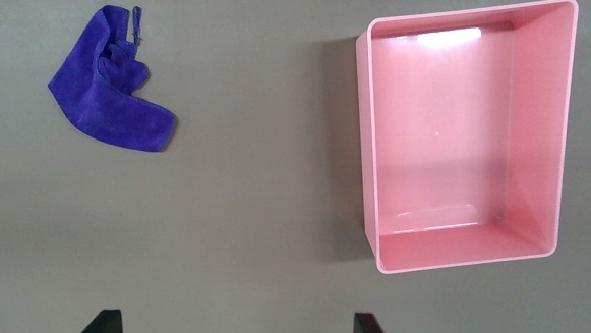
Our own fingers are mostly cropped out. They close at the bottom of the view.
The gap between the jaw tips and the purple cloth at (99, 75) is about four hundred forty-seven millimetres.
